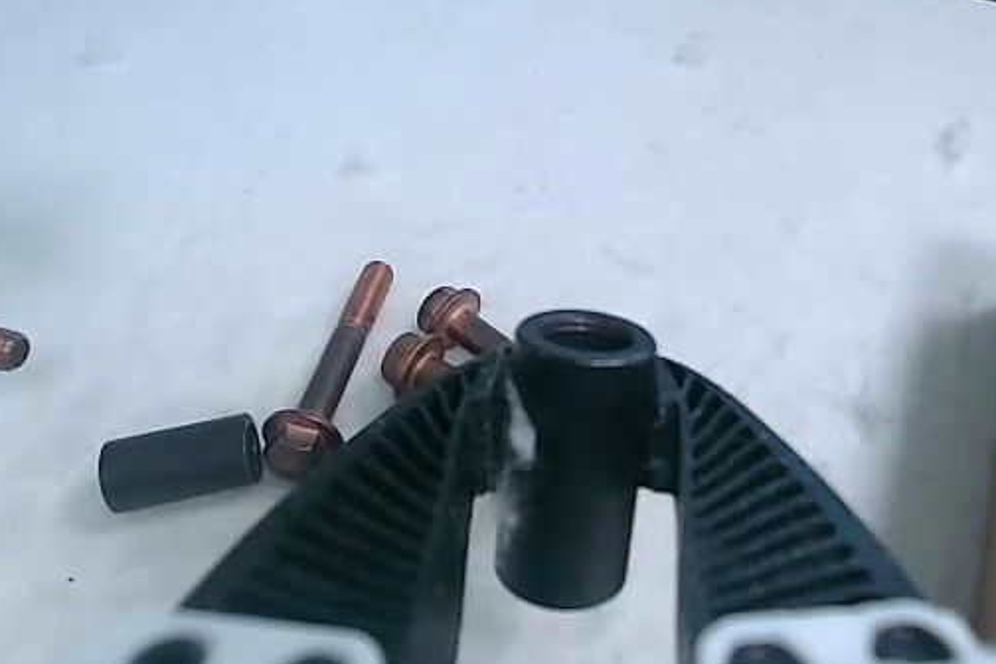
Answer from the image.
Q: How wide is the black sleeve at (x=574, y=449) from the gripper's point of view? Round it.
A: approximately 2 cm
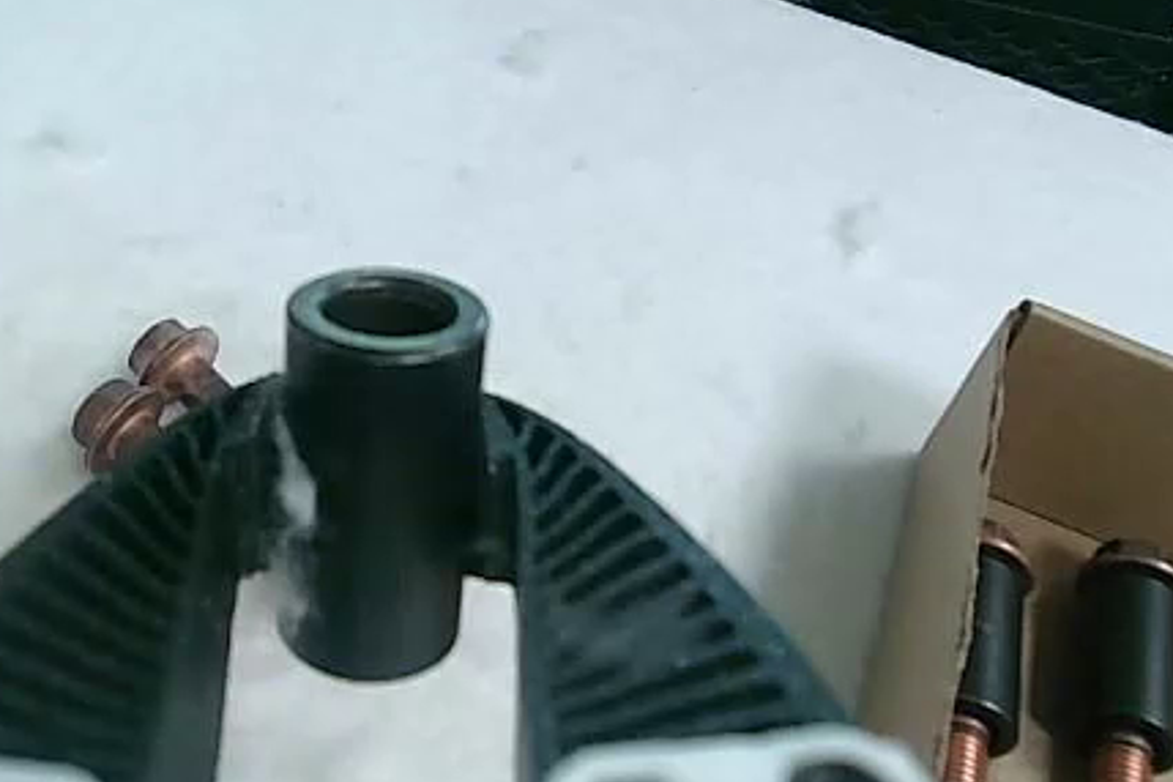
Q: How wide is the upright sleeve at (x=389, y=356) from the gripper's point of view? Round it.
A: approximately 2 cm
